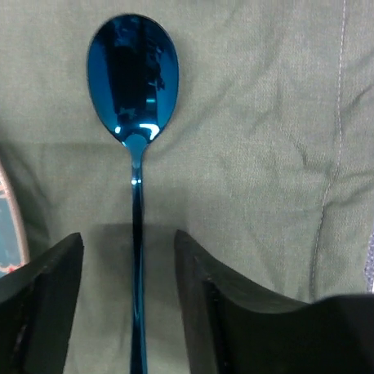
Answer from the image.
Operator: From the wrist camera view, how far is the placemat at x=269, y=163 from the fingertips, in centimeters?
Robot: 7.2 centimetres.
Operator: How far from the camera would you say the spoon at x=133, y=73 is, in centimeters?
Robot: 12.9 centimetres.
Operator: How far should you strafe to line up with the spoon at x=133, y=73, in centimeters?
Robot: Right: 0.3 centimetres.
